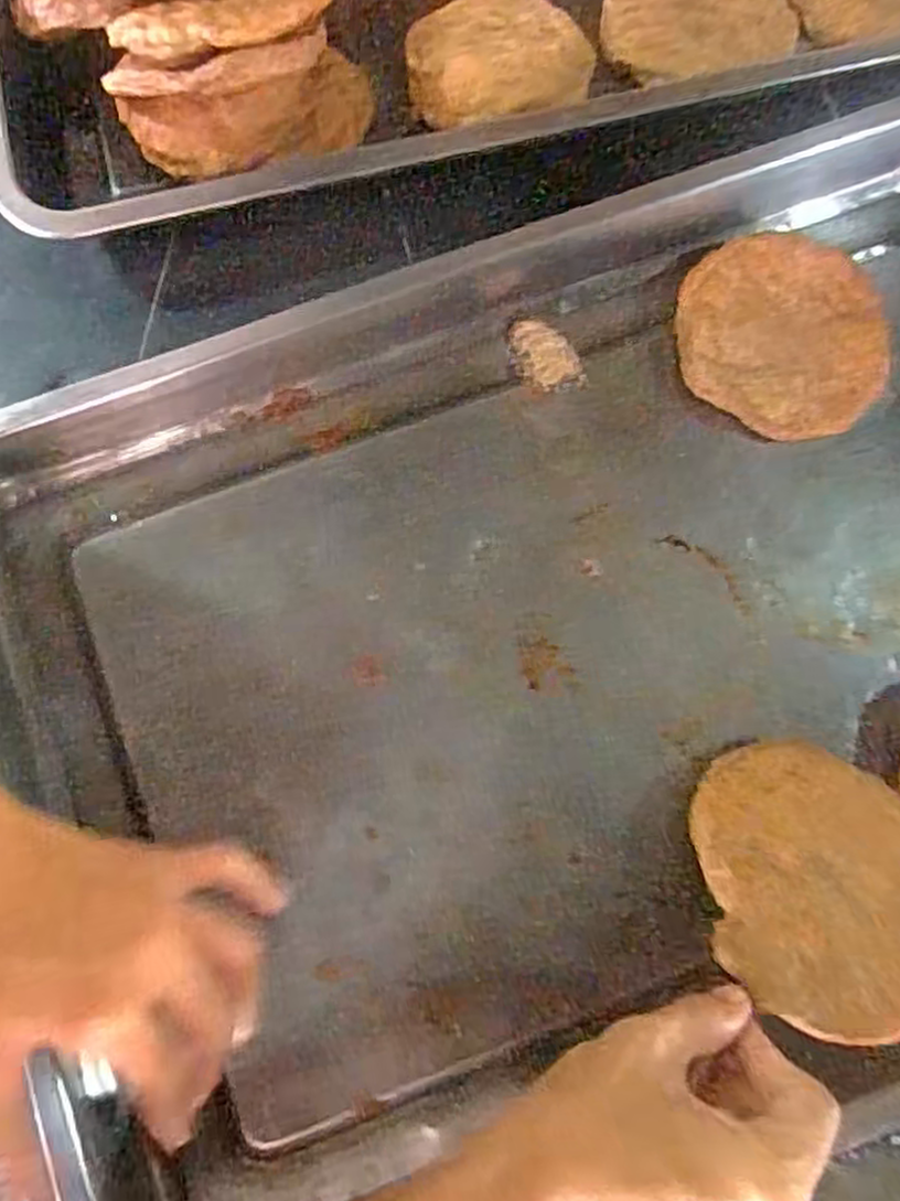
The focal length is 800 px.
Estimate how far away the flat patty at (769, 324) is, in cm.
40.8
